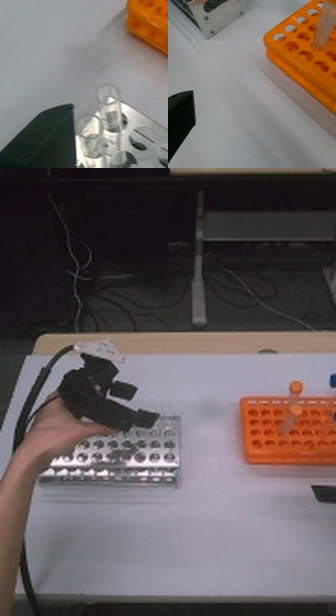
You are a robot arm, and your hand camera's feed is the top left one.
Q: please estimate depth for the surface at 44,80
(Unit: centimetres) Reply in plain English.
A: Seen from the camera, the surface at 44,80 lies at a depth of 31.0 cm.
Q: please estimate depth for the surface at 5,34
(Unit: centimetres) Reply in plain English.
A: Seen from the camera, the surface at 5,34 lies at a depth of 34.8 cm.
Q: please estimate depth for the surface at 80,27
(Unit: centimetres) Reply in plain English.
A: Seen from the camera, the surface at 80,27 lies at a depth of 35.3 cm.
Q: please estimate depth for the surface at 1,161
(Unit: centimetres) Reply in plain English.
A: Seen from the camera, the surface at 1,161 lies at a depth of 6.9 cm.
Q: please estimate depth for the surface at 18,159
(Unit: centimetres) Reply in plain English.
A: Seen from the camera, the surface at 18,159 lies at a depth of 6.8 cm.
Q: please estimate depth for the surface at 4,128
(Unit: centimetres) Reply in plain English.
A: Seen from the camera, the surface at 4,128 lies at a depth of 28.1 cm.
